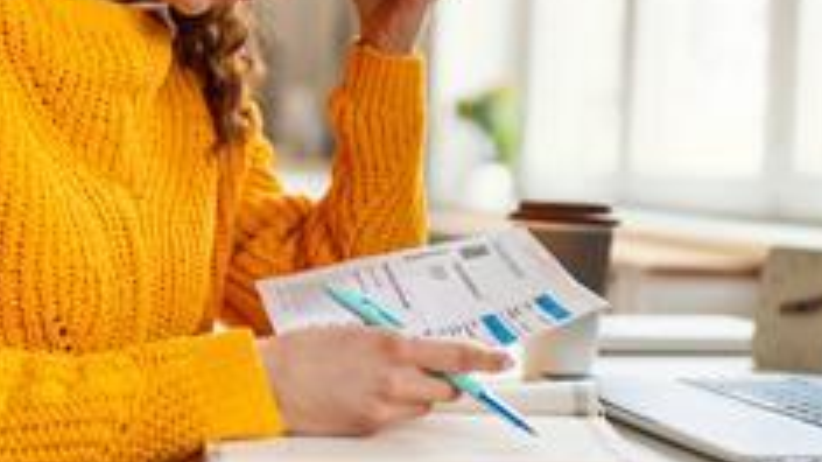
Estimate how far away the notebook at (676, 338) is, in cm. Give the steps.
Opposite edges: (597, 333), (753, 336)
Actual size ≈ 14.6 cm
Apparent size = sqrt((753 - 597)^2 + (336 - 333)^2) = 156 px
Focal length ≈ 1600 px
Distance from the camera = focal length * actual size / apparent size = 1600 * 14.6 / 156 = 149.7 cm
